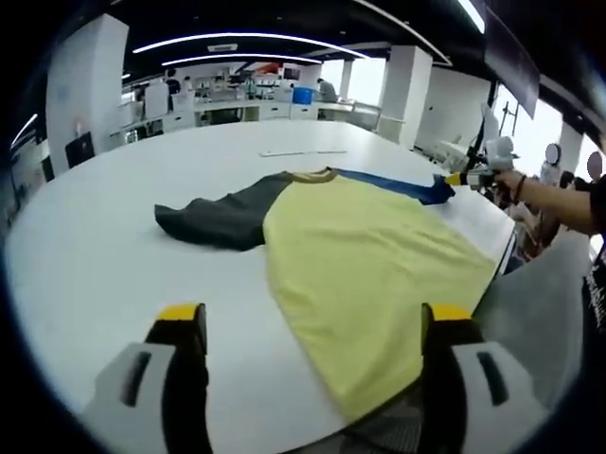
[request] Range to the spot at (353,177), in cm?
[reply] 46.6 cm
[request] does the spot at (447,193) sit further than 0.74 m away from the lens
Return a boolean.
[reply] false
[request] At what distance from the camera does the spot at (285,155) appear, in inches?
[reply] 21.8 in
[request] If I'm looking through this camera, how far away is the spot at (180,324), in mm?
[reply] 71 mm
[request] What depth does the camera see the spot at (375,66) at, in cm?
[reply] 408.6 cm
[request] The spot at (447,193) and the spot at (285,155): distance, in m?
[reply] 0.457 m
